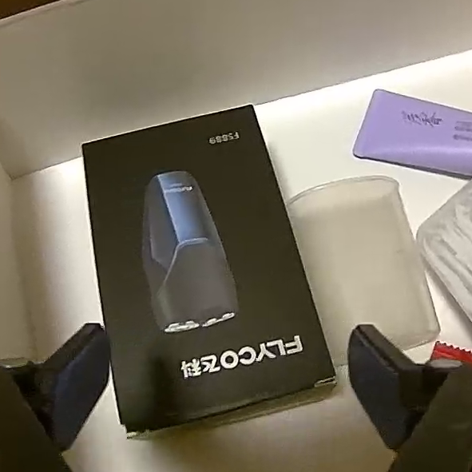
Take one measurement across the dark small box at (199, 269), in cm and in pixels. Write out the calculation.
Physical size ≈ 7.8 cm
Edge pixels: (99, 292), (296, 247)
Size in the image = sqrt((296 - 99)^2 + (292 - 247)^2) = 202 px
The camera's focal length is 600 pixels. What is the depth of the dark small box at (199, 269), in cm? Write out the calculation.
Depth = focal length * physical size / size in the image = 600 * 7.8 / 202 = 23.2 cm
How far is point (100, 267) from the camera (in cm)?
22.7
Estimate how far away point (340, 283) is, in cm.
25.6
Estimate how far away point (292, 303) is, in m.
0.22
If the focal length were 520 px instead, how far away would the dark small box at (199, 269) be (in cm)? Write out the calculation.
Depth = focal length * physical size / size in the image = 520 * 7.8 / 202 = 20.1 cm
